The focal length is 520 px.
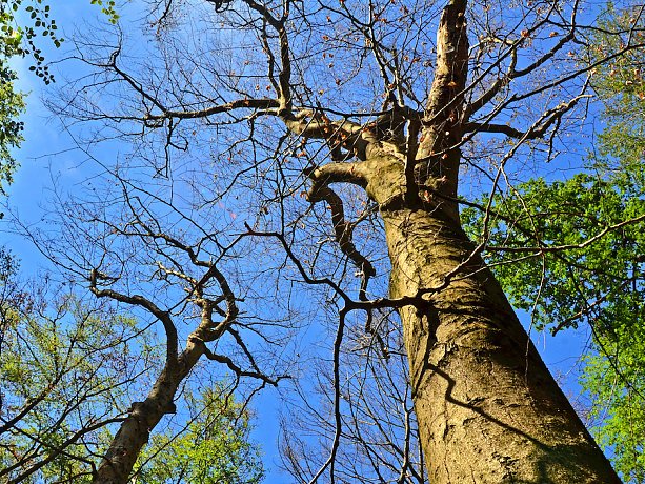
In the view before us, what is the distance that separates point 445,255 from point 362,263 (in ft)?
5.01

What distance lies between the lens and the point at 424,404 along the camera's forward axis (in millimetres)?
1839

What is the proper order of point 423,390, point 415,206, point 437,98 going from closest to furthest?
point 423,390 < point 415,206 < point 437,98

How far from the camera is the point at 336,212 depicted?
449cm

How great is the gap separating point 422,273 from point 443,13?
254 centimetres

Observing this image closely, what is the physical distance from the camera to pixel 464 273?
7.50 ft

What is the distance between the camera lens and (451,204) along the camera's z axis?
319cm

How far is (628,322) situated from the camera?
6.68 meters

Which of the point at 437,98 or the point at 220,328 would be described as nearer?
the point at 437,98

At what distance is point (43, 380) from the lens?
736 cm

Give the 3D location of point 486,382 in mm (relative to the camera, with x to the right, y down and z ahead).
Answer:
(541, 462, 1708)

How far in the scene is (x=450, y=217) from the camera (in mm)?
2958

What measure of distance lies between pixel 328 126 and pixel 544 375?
1.97 m

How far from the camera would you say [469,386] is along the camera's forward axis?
1.71m

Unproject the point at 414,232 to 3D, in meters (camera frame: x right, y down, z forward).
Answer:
(0.48, -0.05, 2.70)

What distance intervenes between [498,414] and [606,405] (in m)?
7.99

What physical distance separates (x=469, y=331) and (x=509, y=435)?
490mm

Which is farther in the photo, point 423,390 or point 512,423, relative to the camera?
point 423,390

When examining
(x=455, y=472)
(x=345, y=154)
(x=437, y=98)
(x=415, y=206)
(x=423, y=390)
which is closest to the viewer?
(x=455, y=472)

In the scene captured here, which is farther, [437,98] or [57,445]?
[57,445]

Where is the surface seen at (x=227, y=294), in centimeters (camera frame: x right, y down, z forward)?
(-106, 58, 576)

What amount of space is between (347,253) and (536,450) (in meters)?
2.66

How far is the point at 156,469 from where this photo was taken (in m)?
9.89
